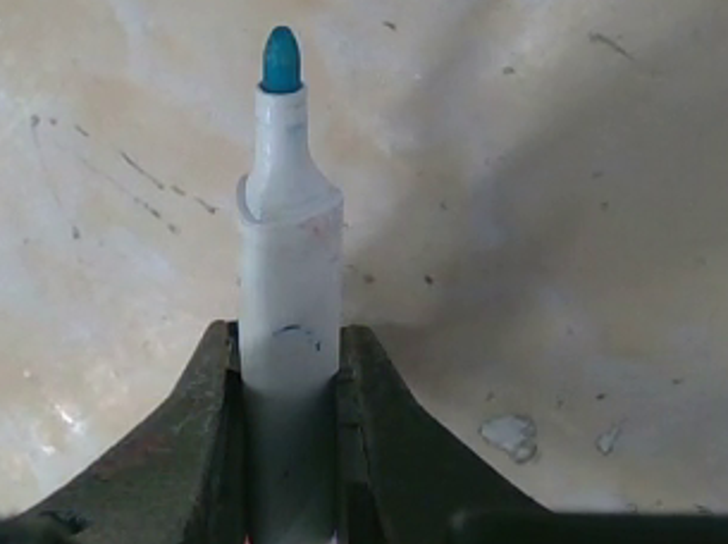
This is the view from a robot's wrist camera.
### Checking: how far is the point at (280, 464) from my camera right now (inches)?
Around 5.1 in.

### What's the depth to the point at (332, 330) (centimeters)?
Around 12.5 cm.

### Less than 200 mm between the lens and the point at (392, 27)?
Yes.

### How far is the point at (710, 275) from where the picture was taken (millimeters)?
Around 128 mm.

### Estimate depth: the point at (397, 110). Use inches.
Around 5.4 in.

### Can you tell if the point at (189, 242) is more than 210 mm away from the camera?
No.

